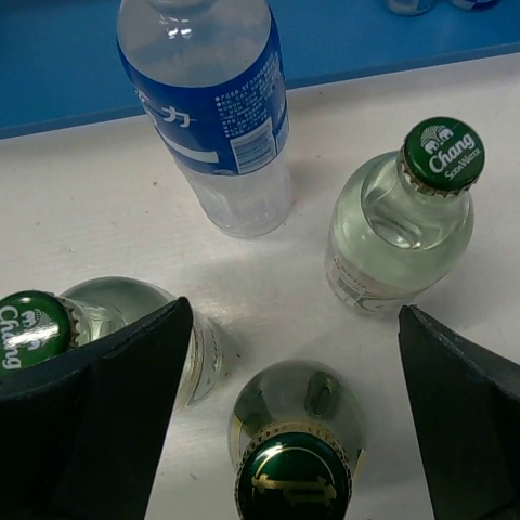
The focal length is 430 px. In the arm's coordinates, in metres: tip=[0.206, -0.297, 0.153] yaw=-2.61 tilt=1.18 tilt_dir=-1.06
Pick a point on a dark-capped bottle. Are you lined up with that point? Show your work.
Dark-capped bottle: at (296, 450)
Going straight down, the gripper lands at: (288, 351)
Offset right in the image ≈ 0.000 m
Offset up in the image ≈ -0.039 m
Image right, in the arm's axes = (cos(yaw), sin(yaw)) = (cos(-2.61), sin(-2.61)) = (-0.862, -0.507)
Image up, in the arm's axes = (-sin(yaw), cos(yaw)) = (0.507, -0.862)
Move = offset right × image right + offset up × image up = 0.000 × (-0.862, -0.507) + (-0.039) × (0.507, -0.862) = (-0.020, 0.034) m
Target = tip + move = (0.206, -0.297) + (-0.020, 0.034) = (0.186, -0.263) m
Length of the move = √((-0.020)² + 0.034²) = 0.039 m
Lined up (within 0.02 m)? 0.039 ≥ 0.02, so no
